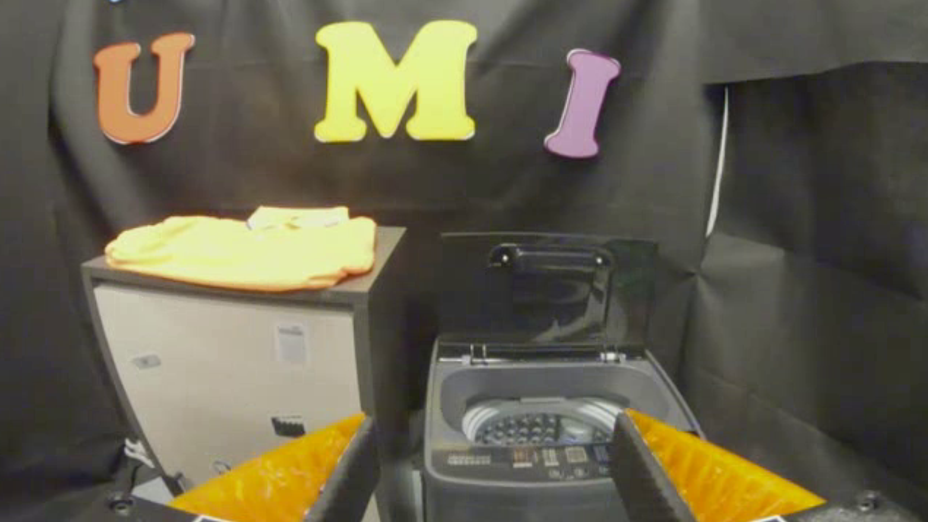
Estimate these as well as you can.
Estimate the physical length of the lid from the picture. 33.7 cm
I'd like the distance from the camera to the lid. 73.2 cm
